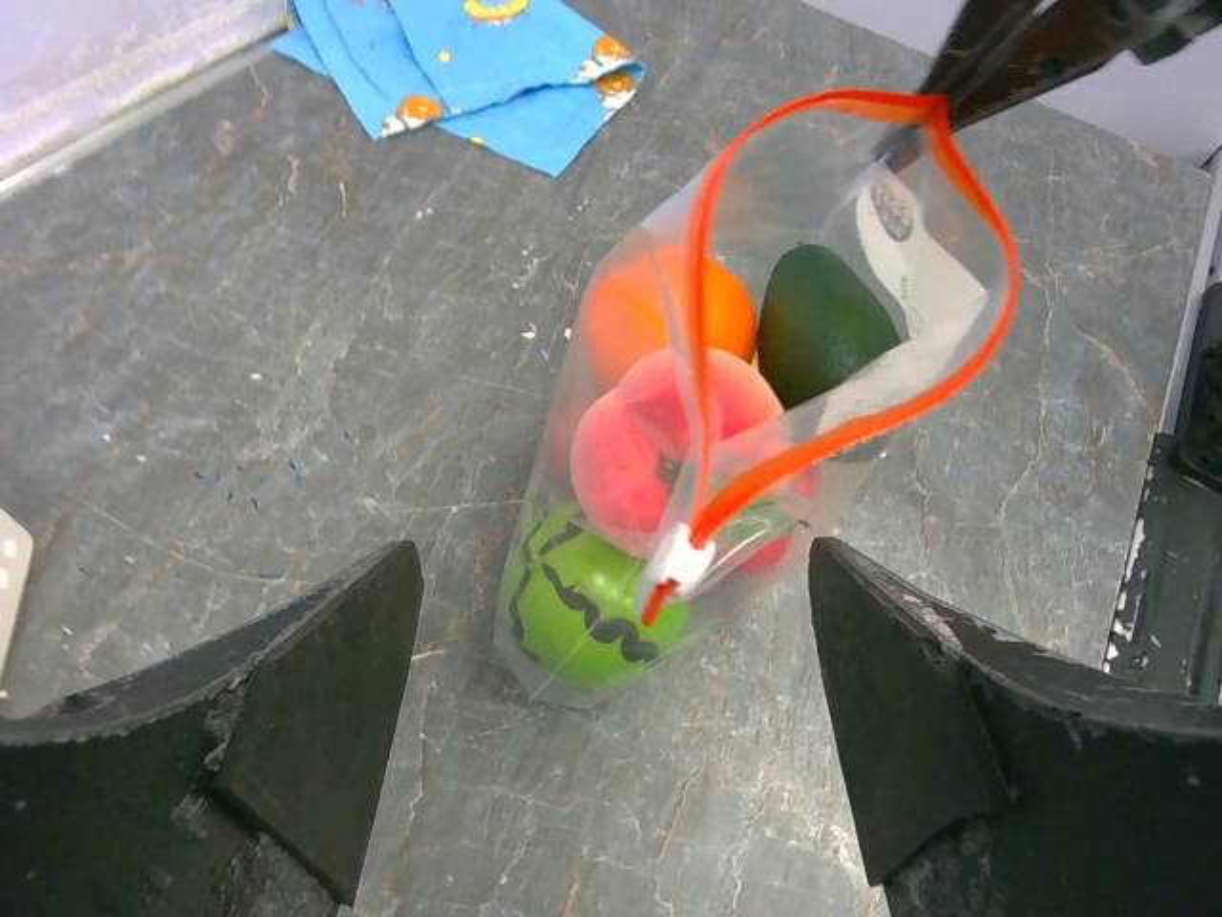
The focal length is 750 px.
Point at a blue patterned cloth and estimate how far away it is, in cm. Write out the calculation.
Position in the image: (516, 77)
Opposite edges: (290, 32), (624, 102)
Size in the image = sqrt((624 - 290)^2 + (102 - 32)^2) = 341 px
Real size: about 27.4 cm
Distance from the camera = focal length * real size / size in the image = 750 * 27.4 / 341 = 60.3 cm
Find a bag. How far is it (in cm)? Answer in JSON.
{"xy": [821, 287], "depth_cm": 30.5}
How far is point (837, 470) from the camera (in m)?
0.42
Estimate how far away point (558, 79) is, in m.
0.59
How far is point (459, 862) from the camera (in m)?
0.31
